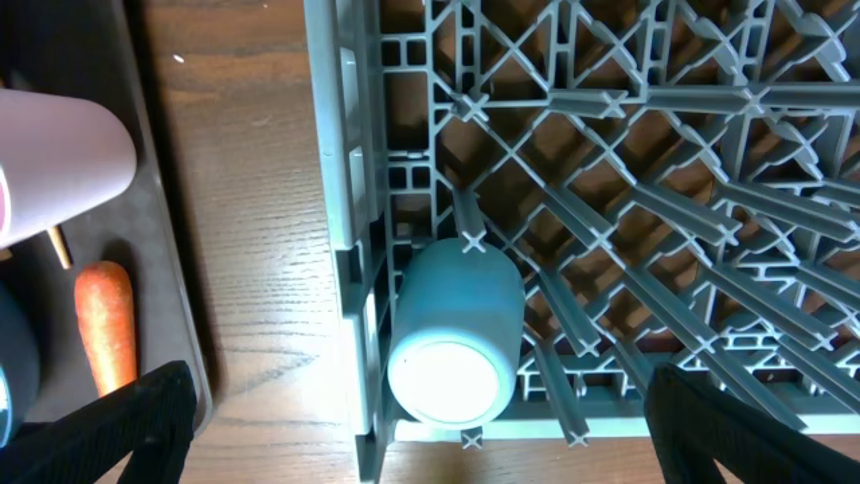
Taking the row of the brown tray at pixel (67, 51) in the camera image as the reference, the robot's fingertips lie below it.
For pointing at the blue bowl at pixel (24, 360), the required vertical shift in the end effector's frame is down.
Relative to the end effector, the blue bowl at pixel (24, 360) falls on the left.
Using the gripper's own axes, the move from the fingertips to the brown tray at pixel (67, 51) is 20.5 centimetres left, 6.6 centimetres up and 19.4 centimetres forward.
